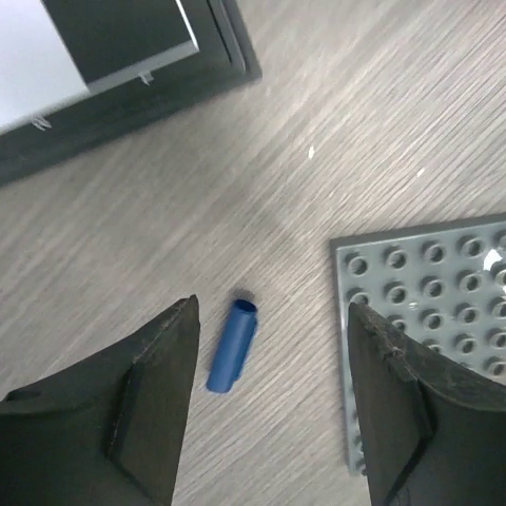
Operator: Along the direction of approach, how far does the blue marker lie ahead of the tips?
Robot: 1.2cm
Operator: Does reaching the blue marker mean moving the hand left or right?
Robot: left
